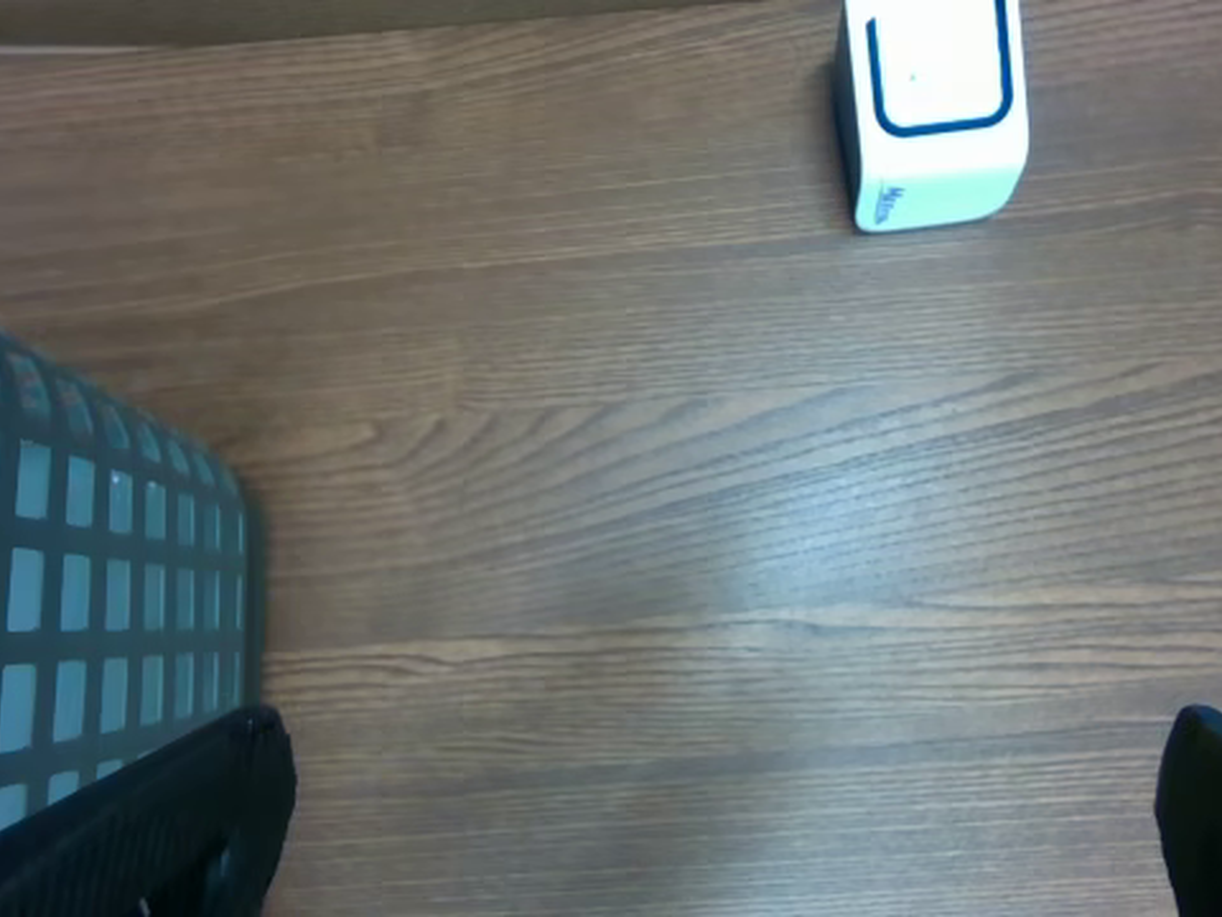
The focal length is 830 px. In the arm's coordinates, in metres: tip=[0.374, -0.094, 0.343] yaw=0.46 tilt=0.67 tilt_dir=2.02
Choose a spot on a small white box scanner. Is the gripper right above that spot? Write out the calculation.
Small white box scanner: at (930, 52)
Spot straight below the gripper: (704, 668)
Gap right in the picture ~ 0.111 m
Gap up in the picture ~ 0.312 m
Picture right, in the arm's axes = (cos(yaw), sin(yaw)) = (cos(0.46), sin(0.46)) = (0.896, 0.444)
Picture up, in the arm's axes = (-sin(yaw), cos(yaw)) = (-0.444, 0.896)
Move = gap right * picture right + gap up * picture up = 0.111 * (0.896, 0.444) + 0.312 * (-0.444, 0.896) = (-0.039, 0.329) m
New position = tip + move = (0.374, -0.094) + (-0.039, 0.329) = (0.335, 0.235) m
Length of the move = sqrt((-0.039)**2 + 0.329**2) = 0.331 m
Lined up (within 0.02 m)? 0.331 >= 0.02, so no
